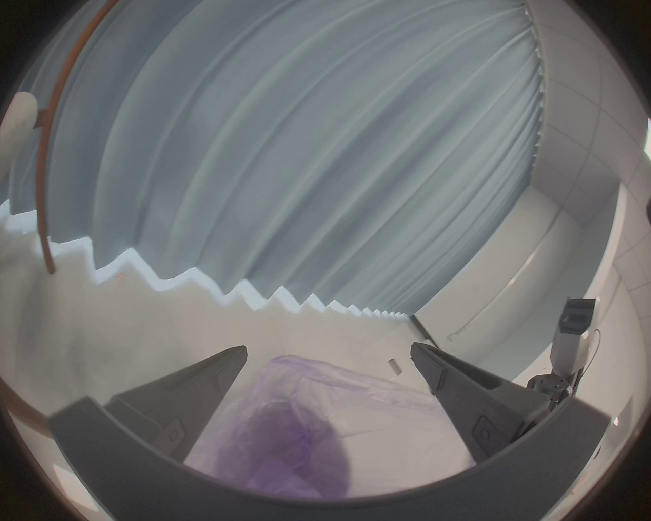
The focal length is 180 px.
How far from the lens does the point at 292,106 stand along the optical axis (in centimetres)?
34.9

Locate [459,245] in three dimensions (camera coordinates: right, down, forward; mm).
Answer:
(1217, -141, 1364)

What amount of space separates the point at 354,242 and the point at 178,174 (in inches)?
23.85

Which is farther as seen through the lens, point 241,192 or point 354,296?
point 354,296

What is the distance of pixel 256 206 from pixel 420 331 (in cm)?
262.9

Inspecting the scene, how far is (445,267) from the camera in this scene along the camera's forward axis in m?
1.56

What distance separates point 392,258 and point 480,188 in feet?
2.67

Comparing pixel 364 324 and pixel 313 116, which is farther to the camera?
pixel 364 324

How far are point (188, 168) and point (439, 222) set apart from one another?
1.17 meters

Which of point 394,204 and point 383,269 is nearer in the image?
point 394,204

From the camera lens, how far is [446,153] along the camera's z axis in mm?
536

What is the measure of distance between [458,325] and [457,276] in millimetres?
671

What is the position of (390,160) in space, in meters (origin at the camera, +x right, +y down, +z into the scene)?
(0.197, -0.301, 0.472)

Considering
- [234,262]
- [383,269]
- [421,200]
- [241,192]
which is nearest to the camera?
[241,192]

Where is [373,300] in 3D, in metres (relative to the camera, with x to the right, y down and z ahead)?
(0.367, 0.305, 1.314)

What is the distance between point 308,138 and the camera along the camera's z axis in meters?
0.38

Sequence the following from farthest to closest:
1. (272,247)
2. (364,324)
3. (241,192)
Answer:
(364,324) → (272,247) → (241,192)

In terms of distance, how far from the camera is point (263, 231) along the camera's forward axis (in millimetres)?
471

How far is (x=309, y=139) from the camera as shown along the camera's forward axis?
0.38 meters

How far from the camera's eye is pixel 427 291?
6.064 feet

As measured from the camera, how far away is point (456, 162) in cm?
64.4

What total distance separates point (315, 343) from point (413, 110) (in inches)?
37.49

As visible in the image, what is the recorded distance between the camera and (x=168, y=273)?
0.44m
